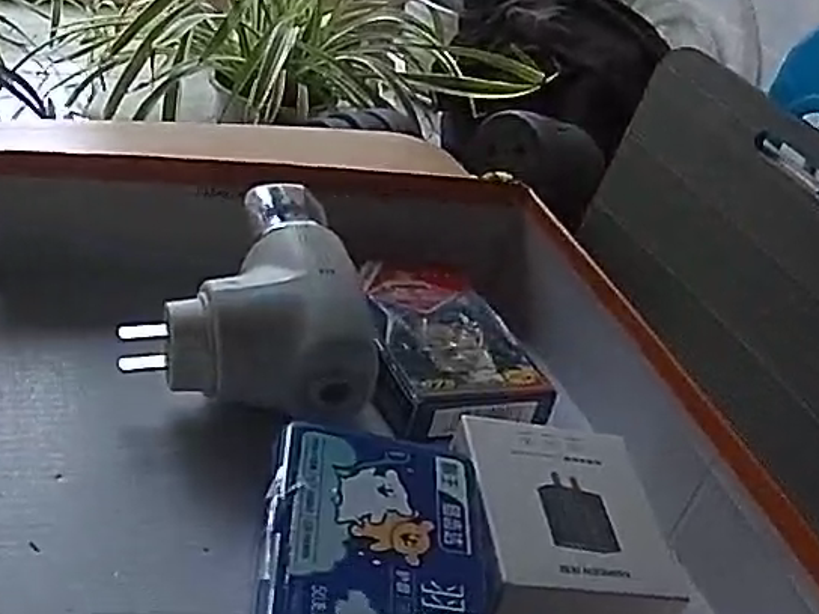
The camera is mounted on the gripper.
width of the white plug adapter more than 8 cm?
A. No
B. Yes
A. No
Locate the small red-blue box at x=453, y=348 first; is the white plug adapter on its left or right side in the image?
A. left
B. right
A. left
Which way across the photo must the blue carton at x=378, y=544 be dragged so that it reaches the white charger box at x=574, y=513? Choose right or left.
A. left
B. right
B. right
